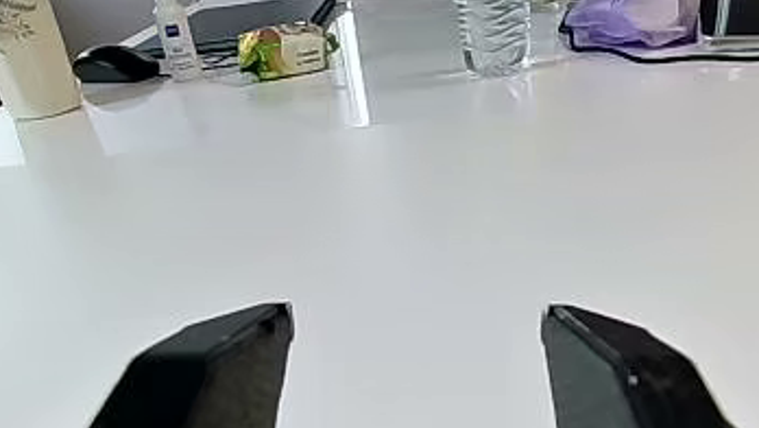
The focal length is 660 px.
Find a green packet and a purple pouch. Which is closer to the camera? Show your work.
Green packet: at (284, 51), depth ≈ 70.2 cm
Purple pouch: at (642, 1), depth ≈ 62.9 cm
Compare the depths: 62.9 < 70.2
Answer: purple pouch
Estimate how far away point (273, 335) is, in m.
0.096
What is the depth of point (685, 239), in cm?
33.5
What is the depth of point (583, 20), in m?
0.689
